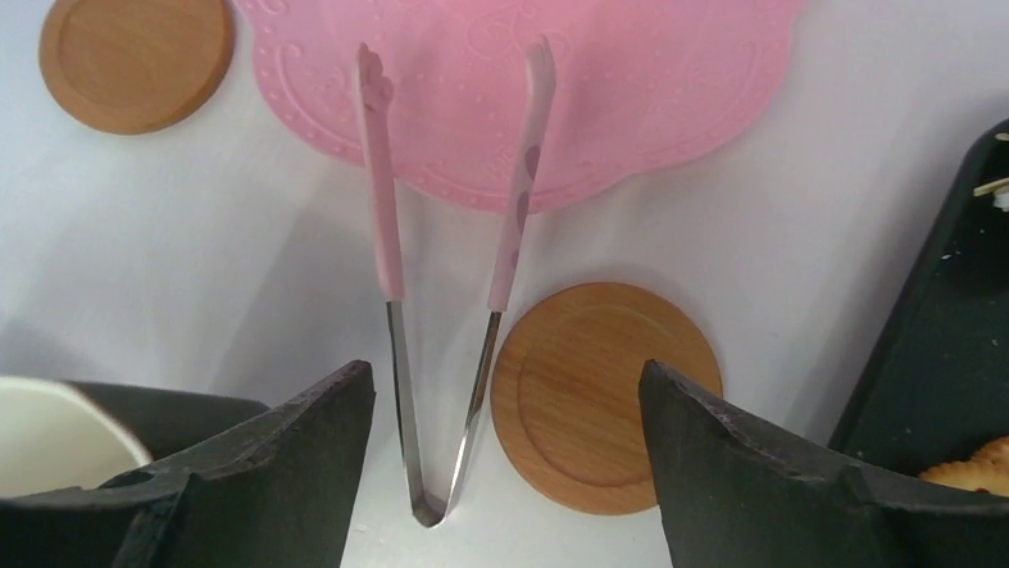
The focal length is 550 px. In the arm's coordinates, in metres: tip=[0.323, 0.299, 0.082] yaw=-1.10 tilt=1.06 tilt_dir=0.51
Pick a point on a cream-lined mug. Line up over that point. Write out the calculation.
Cream-lined mug: at (35, 430)
Going straight down, the gripper lands at: (519, 379)
Gap right in the image: about -0.117 m
Gap up in the image: about -0.016 m
Image right, in the arm's axes = (cos(yaw), sin(yaw)) = (cos(-1.10), sin(-1.10)) = (0.454, -0.891)
Image up, in the arm's axes = (-sin(yaw), cos(yaw)) = (0.891, 0.454)
Move = gap right * image right + gap up * image up = -0.117 * (0.454, -0.891) + (-0.016) * (0.891, 0.454) = (-0.067, 0.097) m
Goal = tip + move = (0.323, 0.299) + (-0.067, 0.097) = (0.256, 0.396) m
Length of the move = sqrt((-0.067)^2 + 0.097^2) = 0.118 m
Lined up before moving (within 0.02 m)? 0.118 >= 0.02, so no
